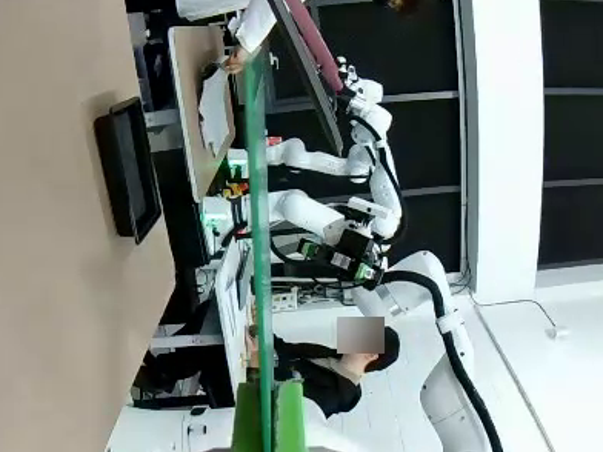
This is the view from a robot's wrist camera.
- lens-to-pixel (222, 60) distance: 2.48 m.
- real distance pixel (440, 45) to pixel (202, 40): 2.92 m.
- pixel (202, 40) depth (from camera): 2.14 m.
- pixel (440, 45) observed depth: 4.47 m.
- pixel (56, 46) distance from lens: 0.57 m.
